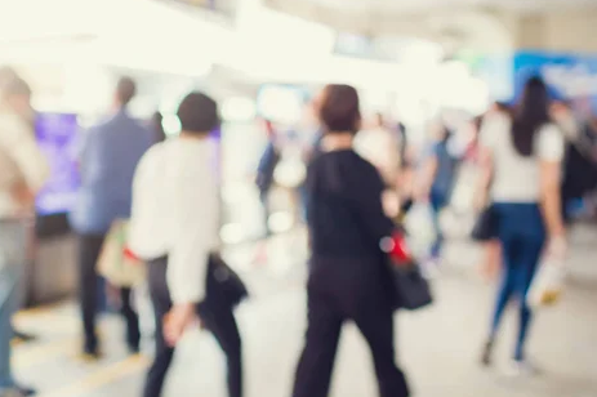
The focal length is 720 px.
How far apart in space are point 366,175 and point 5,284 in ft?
6.55

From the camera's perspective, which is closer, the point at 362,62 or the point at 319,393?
the point at 319,393

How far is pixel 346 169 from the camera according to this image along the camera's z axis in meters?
2.67

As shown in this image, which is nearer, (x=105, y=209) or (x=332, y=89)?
(x=332, y=89)

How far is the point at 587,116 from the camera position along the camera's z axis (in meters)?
13.1

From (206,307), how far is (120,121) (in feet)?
5.61

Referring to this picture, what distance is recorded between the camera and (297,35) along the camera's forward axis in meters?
10.4

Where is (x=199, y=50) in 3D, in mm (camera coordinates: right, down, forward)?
(-1199, -1782, 8713)

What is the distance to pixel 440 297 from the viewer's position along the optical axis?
20.2 feet

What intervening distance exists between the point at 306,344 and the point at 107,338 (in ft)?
7.82

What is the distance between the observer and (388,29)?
14.6 metres

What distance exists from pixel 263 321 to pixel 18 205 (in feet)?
7.31

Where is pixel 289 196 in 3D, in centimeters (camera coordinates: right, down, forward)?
(-11, -2, 848)

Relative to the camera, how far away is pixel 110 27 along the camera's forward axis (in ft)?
21.9

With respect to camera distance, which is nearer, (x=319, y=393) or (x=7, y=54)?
(x=319, y=393)

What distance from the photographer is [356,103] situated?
280 centimetres

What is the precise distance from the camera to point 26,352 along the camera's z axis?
14.8 feet

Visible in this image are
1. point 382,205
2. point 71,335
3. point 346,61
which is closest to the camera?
point 382,205

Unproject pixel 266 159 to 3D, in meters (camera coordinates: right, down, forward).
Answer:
(-0.31, -0.37, 6.86)

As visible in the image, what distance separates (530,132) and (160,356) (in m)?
2.37

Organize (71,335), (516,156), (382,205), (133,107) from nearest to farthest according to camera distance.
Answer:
(382,205)
(516,156)
(71,335)
(133,107)

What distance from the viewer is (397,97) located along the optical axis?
45.4 feet

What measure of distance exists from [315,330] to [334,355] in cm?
13
